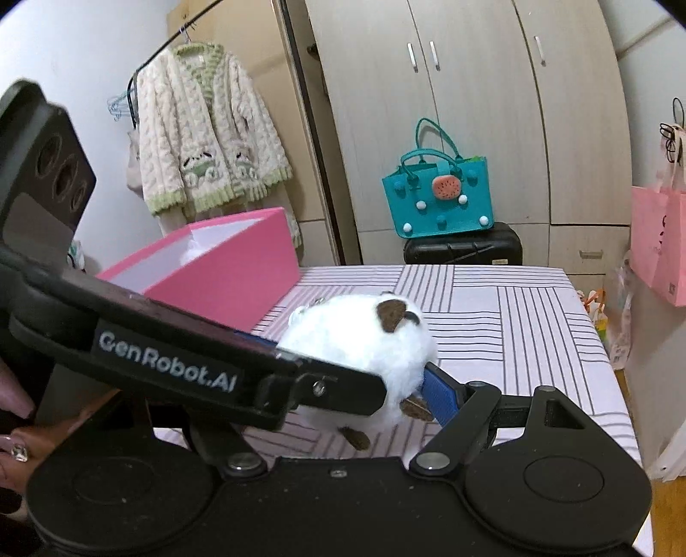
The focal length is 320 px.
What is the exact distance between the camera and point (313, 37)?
107.4cm

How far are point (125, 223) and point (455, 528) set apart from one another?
165.9 centimetres

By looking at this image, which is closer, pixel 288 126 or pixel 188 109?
pixel 188 109

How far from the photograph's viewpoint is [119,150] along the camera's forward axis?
1.158 meters

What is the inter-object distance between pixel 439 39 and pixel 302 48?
61.7 centimetres

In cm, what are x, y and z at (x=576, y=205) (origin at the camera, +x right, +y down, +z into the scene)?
(79.1, -30.6, 81.0)

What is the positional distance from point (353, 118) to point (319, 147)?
243 mm

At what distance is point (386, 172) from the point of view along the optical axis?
1013mm

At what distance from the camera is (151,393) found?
0.212ft

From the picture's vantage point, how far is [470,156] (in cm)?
88.4

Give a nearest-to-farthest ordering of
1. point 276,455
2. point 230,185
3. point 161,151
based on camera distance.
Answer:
1. point 276,455
2. point 161,151
3. point 230,185

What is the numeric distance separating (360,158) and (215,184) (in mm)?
494

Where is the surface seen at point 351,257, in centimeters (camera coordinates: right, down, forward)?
(6.4, -18.1, 141.6)

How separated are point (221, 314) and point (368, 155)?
0.879m

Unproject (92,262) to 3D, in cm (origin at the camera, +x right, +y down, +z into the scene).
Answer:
(-111.7, -16.4, 113.9)

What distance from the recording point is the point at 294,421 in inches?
8.95

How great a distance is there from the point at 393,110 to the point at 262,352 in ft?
3.438

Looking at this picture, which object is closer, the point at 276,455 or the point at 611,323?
the point at 276,455

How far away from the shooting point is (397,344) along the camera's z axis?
5.34 inches

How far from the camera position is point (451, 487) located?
1.91 inches

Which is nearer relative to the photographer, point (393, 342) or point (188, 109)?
point (393, 342)

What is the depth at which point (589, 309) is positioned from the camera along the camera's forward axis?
0.856 m

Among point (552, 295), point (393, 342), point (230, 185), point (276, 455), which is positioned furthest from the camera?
point (230, 185)
